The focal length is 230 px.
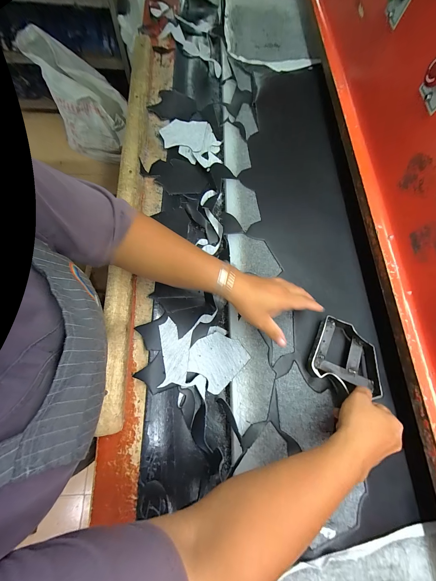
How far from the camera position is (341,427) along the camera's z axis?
0.30 m

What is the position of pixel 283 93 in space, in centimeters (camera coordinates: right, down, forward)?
(18.0, -54.4, 63.8)

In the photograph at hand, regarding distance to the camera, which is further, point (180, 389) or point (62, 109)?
point (62, 109)

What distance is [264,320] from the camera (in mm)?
349

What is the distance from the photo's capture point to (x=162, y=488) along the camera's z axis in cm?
35.4

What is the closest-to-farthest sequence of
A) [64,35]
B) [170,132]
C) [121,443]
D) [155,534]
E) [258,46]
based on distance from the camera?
[155,534] < [121,443] < [170,132] < [258,46] < [64,35]

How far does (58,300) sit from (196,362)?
27.8 cm

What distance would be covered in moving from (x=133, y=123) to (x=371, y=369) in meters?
0.68

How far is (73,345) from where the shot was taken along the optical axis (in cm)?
20.0

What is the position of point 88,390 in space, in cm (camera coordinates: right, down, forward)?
(-12.9, 10.0, 23.0)

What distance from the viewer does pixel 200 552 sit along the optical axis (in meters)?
0.21

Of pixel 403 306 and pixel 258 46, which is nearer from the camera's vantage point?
pixel 403 306

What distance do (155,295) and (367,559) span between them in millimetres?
522

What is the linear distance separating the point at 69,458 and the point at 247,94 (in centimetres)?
80.5

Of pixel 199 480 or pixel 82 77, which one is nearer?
pixel 199 480

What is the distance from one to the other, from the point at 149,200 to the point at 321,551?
2.208 ft

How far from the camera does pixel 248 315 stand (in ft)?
1.15

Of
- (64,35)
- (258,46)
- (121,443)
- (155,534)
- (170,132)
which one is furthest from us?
(64,35)

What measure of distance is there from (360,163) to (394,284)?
0.27m

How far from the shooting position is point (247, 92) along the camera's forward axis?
1.997ft

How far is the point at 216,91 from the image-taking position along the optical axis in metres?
0.62

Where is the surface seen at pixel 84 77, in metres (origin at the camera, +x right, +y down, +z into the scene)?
(-0.710, -1.137, 1.229)

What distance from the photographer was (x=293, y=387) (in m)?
0.40
